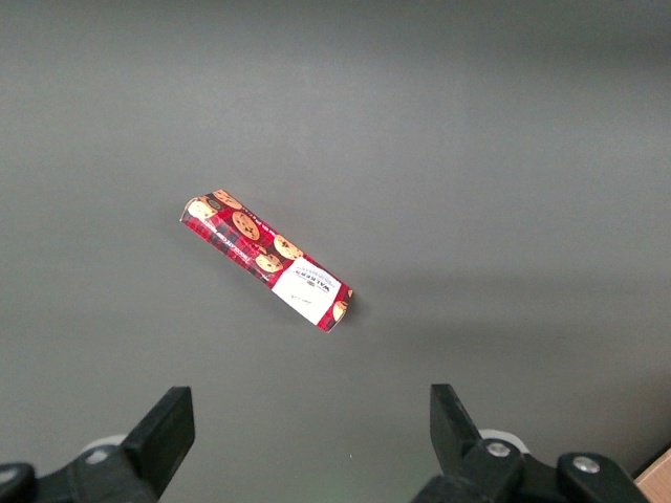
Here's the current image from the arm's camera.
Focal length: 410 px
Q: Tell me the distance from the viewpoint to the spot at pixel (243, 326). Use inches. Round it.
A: approx. 23 in
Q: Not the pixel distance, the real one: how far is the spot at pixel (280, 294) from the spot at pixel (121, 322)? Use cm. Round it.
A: approx. 25 cm
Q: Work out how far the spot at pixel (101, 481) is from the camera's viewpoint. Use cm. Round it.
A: approx. 9 cm
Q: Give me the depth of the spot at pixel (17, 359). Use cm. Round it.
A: approx. 60 cm
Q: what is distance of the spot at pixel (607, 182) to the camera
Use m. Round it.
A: approx. 0.55 m
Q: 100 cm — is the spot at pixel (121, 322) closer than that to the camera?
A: yes
